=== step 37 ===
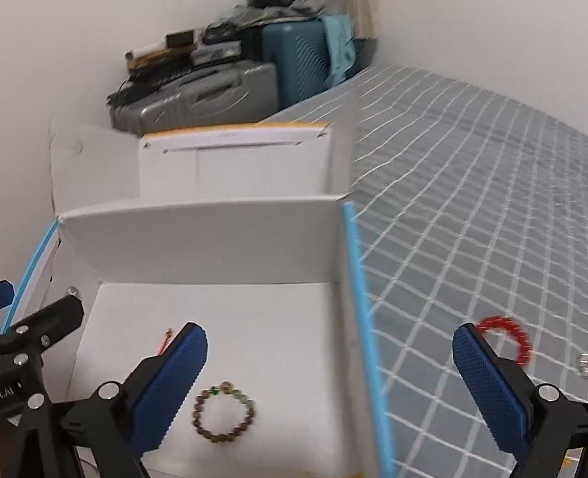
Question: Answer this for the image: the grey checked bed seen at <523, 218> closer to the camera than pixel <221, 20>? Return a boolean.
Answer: true

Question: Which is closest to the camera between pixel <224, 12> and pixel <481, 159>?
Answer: pixel <481, 159>

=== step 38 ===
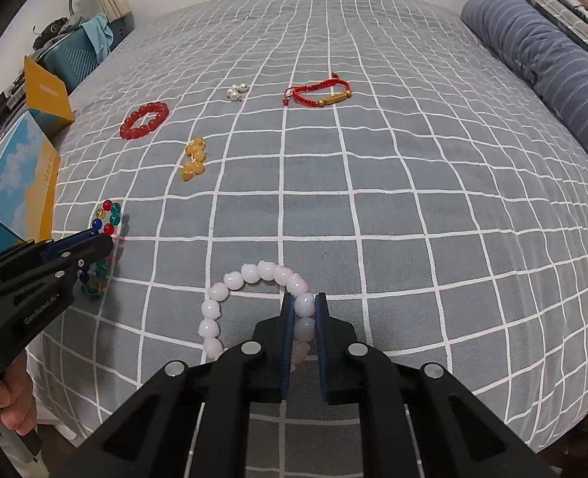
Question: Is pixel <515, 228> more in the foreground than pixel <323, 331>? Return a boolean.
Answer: false

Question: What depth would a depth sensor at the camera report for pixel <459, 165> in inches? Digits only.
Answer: 7.0

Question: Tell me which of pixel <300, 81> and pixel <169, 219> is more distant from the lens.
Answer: pixel <300, 81>

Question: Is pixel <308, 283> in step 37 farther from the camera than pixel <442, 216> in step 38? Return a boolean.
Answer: true

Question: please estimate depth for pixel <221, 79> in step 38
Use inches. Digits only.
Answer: 11.3

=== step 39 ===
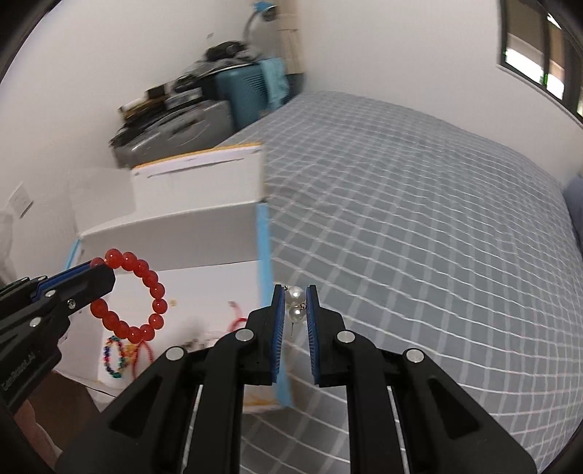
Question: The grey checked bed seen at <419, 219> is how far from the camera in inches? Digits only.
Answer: 17.0

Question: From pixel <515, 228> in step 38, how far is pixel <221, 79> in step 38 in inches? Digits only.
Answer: 15.4

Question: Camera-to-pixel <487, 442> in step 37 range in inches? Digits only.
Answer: 7.5

